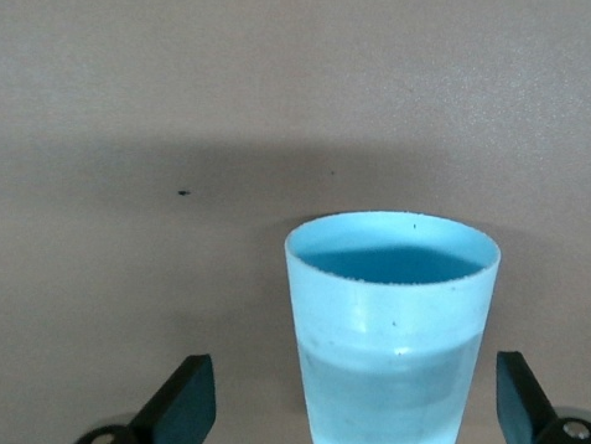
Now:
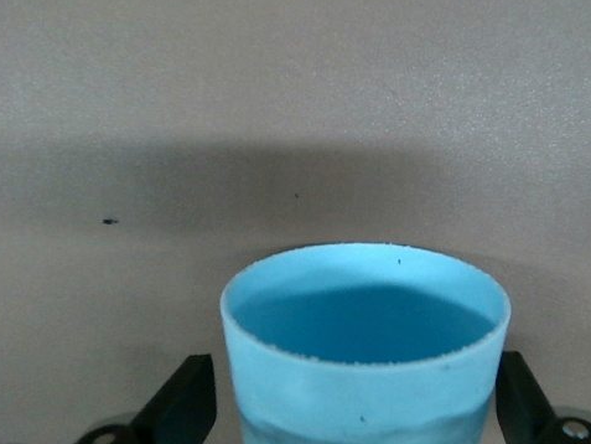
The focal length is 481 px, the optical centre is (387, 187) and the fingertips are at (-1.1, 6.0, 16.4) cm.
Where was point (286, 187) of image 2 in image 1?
[324, 167]
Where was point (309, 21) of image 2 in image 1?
[343, 32]
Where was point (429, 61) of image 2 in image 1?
[440, 65]
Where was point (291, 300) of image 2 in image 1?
[330, 255]
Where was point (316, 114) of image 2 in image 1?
[349, 108]
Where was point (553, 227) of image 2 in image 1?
[538, 200]
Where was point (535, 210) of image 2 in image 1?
[524, 186]
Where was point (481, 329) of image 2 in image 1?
[478, 268]
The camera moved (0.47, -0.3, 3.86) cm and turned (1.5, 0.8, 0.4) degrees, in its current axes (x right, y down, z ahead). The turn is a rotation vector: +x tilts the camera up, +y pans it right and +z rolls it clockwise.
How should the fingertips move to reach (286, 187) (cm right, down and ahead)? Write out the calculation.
Match in image 1: (324, 167)
Lens distortion: small
Corrected for the turn = (324, 167) rotated by (-1.5, -0.8, -0.4) degrees = (317, 180)
Disparity in x = 317 − 286 = 31 px
Pixels from centre = 317 − 387 = -70 px
Depth = (focal length × move right − pixels from centre × move ahead) ÷ disparity = (481 × 0.47 − (-70) × 3.86) ÷ 31 = (226.07 − (-270.2)) ÷ 31 = 496.27 ÷ 31 = 16.0 cm
Right of the camera = (x − centre x) × depth ÷ focal length = (286 − 387) × 16.0 ÷ 481 = -3.4 cm
Down from the camera = (y − centre y) × depth ÷ focal length = (187 − 187) × 16.0 ÷ 481 = 0.0 cm
Offset = (right, down, depth) − fingertips = (-3.4, 0.0, 16.0) − (-1.1, 6.0, 16.4) = (-2.3, -6.0, -0.4) cm
Between the fingers? no
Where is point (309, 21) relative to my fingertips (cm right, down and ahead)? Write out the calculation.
Match in image 1: (343, 32)
Lens distortion: small
Corrected for the turn = (343, 32) rotated by (-1.5, -0.8, -0.4) degrees = (336, 46)
Disparity in x = 336 − 309 = 27 px
Pixels from centre = 336 − 387 = -51 px
Depth = (focal length × move right − pixels from centre × move ahead) ÷ disparity = (481 × 0.47 − (-51) × 3.86) ÷ 27 = (226.07 − (-196.86)) ÷ 27 = 422.93 ÷ 27 = 15.7 cm
Right of the camera = (x − centre x) × depth ÷ focal length = (309 − 387) × 15.7 ÷ 481 = -2.5 cm
Down from the camera = (y − centre y) × depth ÷ focal length = (21 − 187) × 15.7 ÷ 481 = -5.4 cm
Offset = (right, down, depth) − fingertips = (-2.5, -5.4, 15.7) − (-1.1, 6.0, 16.4) = (-1.4, -11.4, -0.7) cm
Between the fingers? no
